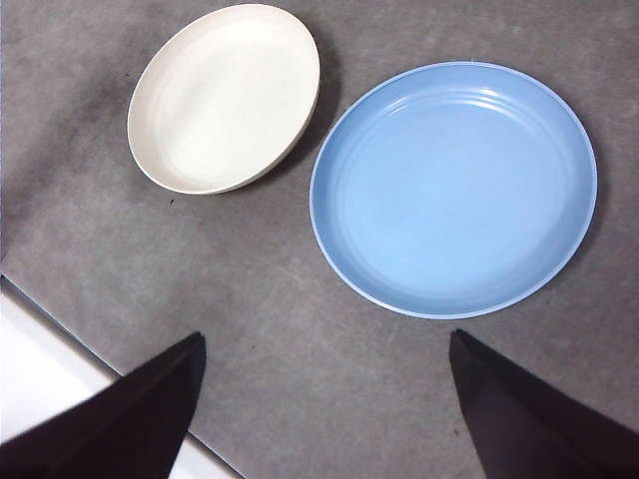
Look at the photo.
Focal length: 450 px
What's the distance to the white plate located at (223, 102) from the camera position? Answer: 44.1 cm or so.
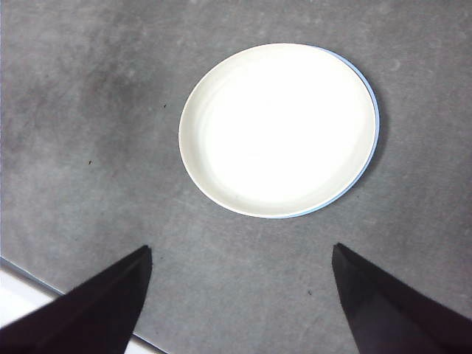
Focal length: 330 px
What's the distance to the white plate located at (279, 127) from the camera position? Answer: 37.5 cm or so.
